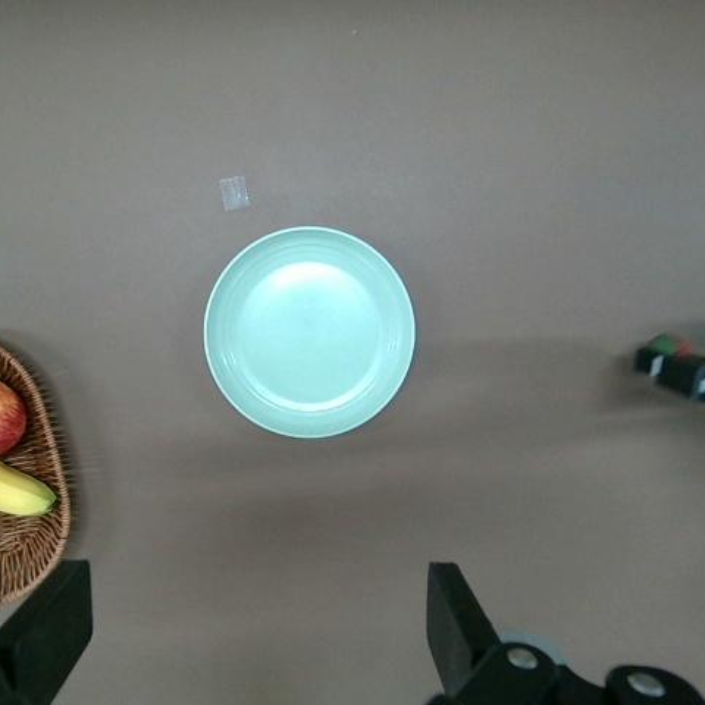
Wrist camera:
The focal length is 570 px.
The span of the pale mint-green plate from edge to edge is 19.5 centimeters.
